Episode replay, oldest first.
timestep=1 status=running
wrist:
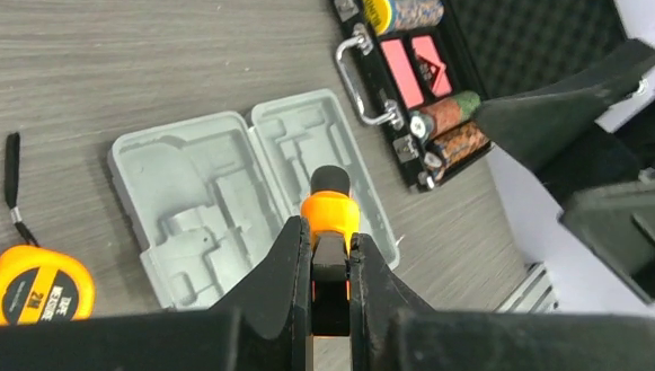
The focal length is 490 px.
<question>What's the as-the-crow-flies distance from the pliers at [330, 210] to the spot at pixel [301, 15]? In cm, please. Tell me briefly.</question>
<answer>About 41.3 cm, straight-line.</answer>
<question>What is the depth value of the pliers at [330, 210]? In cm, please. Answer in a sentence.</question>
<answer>I'd estimate 18.5 cm.</answer>
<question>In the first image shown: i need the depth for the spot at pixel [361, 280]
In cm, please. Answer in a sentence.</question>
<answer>That's 9.8 cm.</answer>
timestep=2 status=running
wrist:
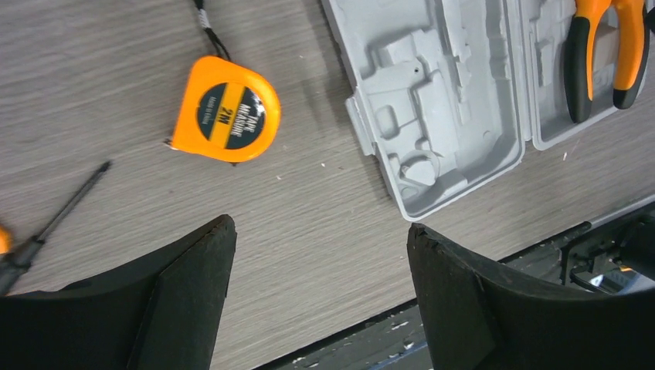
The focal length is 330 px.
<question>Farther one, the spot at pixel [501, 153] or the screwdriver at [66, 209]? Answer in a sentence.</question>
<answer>The spot at pixel [501, 153] is more distant.</answer>
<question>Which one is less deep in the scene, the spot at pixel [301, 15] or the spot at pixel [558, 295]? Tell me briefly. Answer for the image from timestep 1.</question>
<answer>The spot at pixel [301, 15], I think.</answer>
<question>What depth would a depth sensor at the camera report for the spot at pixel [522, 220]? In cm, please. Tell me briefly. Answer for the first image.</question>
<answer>81.2 cm from the camera.</answer>
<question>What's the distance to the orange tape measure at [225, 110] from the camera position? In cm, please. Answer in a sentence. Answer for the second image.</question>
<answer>That's 19.8 cm.</answer>
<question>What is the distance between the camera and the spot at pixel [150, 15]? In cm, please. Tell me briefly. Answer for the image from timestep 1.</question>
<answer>About 41.3 cm.</answer>
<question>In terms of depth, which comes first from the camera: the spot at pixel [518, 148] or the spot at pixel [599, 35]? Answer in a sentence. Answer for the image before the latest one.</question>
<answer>The spot at pixel [518, 148] is closer to the camera.</answer>
